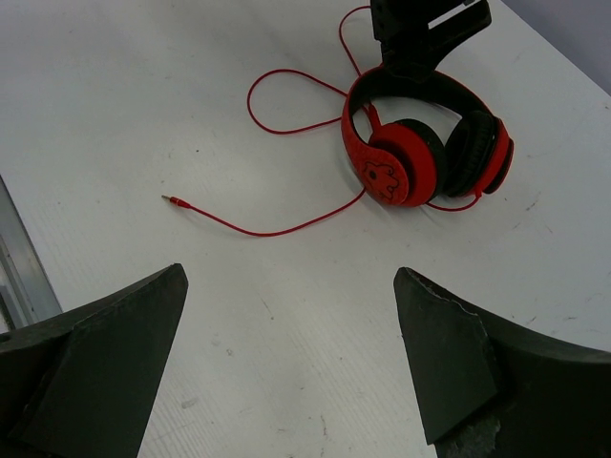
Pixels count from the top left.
[request] Is the ear cup at (470, 143) inside 6 inches of the manipulator's finger tips?
[reply] Nope.
[request] How much left-right adjustment before the fingers are lined up with the headphones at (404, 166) (inches)? Tell me briefly.
[reply] 3.7 inches right, more or less.
[request] If the gripper moves 9 inches in the direction it points, is it still short of the headphones, or not?
[reply] Nope.
